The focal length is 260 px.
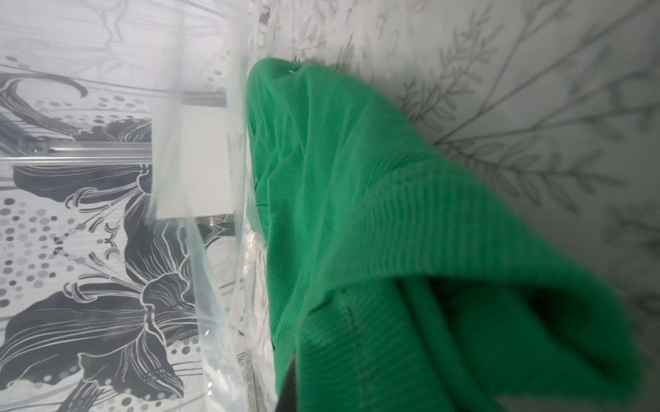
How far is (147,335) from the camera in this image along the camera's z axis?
1.715 ft

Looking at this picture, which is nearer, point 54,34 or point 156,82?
point 54,34

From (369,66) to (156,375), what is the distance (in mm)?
681

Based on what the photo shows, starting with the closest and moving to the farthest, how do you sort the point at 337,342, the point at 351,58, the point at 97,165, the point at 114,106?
the point at 337,342, the point at 351,58, the point at 114,106, the point at 97,165

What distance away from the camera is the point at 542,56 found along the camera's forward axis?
5.9 centimetres

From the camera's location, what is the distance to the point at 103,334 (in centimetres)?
49.2

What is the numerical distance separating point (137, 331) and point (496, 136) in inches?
27.12

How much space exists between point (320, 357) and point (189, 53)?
0.422m

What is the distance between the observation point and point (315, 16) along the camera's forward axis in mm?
163

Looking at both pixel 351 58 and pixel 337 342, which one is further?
pixel 351 58

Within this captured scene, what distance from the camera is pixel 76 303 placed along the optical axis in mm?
483

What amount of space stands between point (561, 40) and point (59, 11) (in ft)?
1.461

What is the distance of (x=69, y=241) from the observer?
1.626 feet

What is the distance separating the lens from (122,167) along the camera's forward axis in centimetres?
55.8

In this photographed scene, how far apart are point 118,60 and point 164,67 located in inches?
2.17

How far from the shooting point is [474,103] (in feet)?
0.241

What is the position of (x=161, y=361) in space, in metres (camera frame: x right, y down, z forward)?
(-0.363, 0.311, 0.525)

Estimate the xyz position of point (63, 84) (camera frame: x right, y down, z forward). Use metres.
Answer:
(-0.402, -0.171, 0.362)

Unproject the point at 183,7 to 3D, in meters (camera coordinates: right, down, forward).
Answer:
(-0.171, -0.216, 0.288)

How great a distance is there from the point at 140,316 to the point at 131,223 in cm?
18.9

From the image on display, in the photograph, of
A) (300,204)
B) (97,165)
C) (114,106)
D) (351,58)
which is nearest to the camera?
(351,58)

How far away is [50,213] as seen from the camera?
0.491 meters

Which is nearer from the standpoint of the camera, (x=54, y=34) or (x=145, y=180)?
(x=54, y=34)
